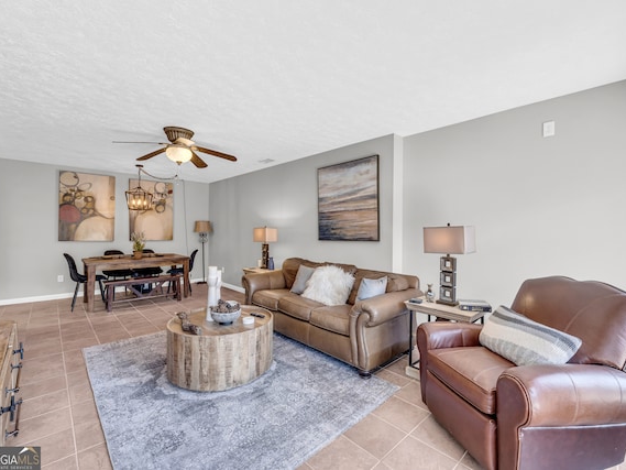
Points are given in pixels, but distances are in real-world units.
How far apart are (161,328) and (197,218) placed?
12.4 feet

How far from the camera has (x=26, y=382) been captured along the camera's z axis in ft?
8.43

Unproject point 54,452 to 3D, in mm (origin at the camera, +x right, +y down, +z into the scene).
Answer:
(-1474, 1245, 1765)

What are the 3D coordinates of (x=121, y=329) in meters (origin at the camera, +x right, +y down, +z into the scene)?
(-2.42, 1.20, 3.89)

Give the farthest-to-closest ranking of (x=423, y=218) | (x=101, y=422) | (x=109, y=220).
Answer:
(x=109, y=220) > (x=423, y=218) > (x=101, y=422)

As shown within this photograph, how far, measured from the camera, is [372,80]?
2.35 meters

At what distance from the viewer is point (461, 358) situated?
183 cm

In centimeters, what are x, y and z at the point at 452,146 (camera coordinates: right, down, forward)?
(154, -97, 326)

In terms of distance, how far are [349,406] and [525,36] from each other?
2698mm

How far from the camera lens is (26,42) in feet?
6.30

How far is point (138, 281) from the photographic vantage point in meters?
5.18

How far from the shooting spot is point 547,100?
262cm

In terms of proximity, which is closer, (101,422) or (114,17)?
(114,17)

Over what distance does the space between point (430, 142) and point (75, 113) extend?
375cm

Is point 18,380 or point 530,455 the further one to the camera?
point 18,380

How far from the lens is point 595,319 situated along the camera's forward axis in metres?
1.68

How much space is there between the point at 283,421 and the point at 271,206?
3.90 metres

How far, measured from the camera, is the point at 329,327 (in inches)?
112

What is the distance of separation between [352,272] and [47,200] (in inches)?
219

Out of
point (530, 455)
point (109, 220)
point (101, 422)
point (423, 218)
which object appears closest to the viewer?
point (530, 455)

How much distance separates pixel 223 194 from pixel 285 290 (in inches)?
141

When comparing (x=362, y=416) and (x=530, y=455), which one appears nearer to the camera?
(x=530, y=455)

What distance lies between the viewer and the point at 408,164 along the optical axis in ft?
11.9
